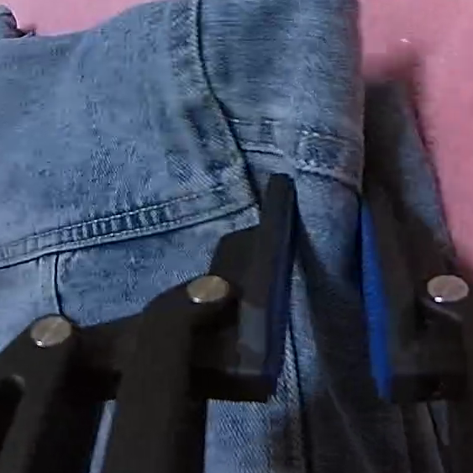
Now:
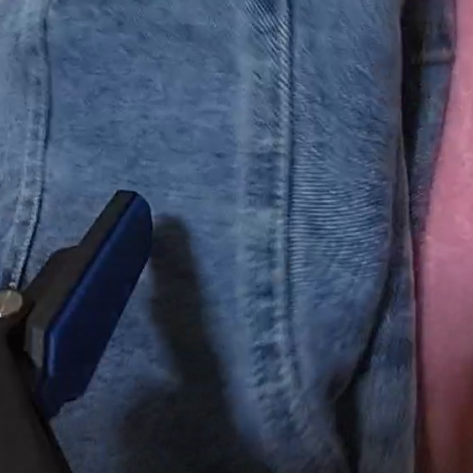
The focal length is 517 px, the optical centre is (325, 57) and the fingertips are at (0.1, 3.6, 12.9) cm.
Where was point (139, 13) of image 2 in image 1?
[142, 284]
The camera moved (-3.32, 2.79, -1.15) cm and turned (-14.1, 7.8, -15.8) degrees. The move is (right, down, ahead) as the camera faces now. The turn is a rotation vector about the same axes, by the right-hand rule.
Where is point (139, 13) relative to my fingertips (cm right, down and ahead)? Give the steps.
In image 1: (142, 284)
Lens distortion: too large to triangulate
Depth by eye ≈ 14.1 cm
Right of the camera ≈ -5.3 cm
Down from the camera ≈ -1.3 cm
Offset = (right, down, depth) - fingertips = (-5.3, -1.3, 14.1) - (0.1, 3.6, 12.9) = (-5.4, -4.9, 1.2) cm
If I closed now, would that point be between the fingertips? no
